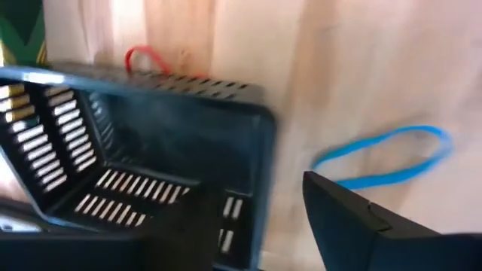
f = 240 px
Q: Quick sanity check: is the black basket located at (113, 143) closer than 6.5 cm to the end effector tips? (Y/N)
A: N
